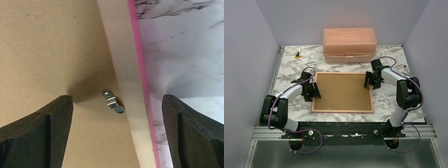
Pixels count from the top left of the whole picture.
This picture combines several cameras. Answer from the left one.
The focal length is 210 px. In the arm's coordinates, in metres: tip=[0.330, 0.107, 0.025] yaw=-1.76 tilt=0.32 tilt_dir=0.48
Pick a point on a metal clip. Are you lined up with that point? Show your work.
Metal clip: pixel (112, 101)
Where the gripper would land: (117, 100)
Error right in the picture ≈ -0.003 m
Error up in the picture ≈ -0.001 m
Picture right, in the arm's axes = (cos(yaw), sin(yaw)) = (cos(-1.76), sin(-1.76)) = (-0.188, -0.982)
Picture up, in the arm's axes = (-sin(yaw), cos(yaw)) = (0.982, -0.188)
Move = error right × picture right + error up × picture up = -0.003 × (-0.188, -0.982) + (-0.001) × (0.982, -0.188) = (0.000, 0.003) m
Goal = tip + move = (0.330, 0.107) + (0.000, 0.003) = (0.330, 0.110) m
Distance to move = √(0.000² + 0.003²) = 0.003 m
Lined up (within 0.02 m)? 0.003 < 0.02, so yes
